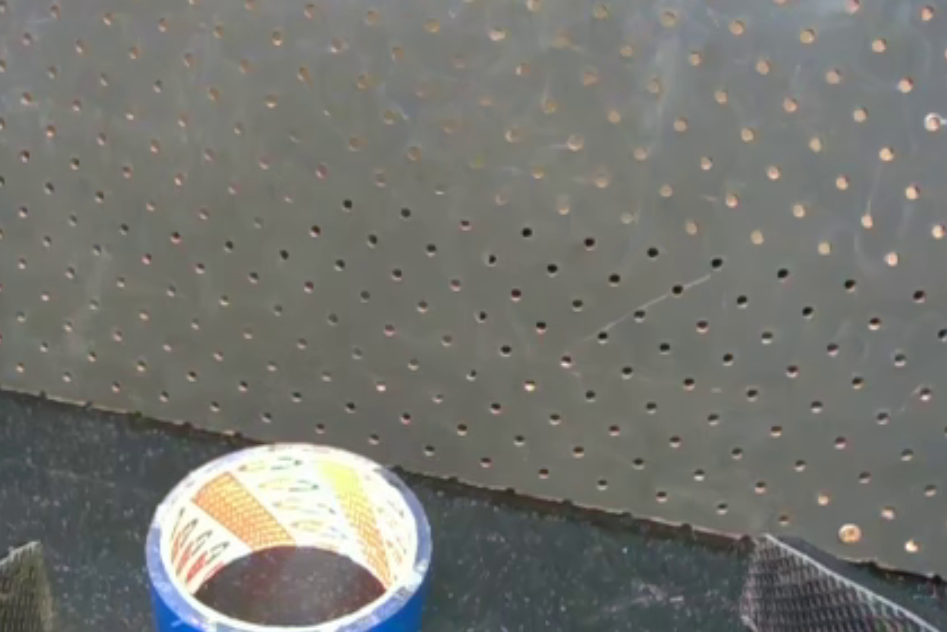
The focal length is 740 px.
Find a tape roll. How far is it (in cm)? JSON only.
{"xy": [291, 495], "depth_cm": 28.0}
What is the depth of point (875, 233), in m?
0.289
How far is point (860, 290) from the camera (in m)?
0.294
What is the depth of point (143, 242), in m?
0.340
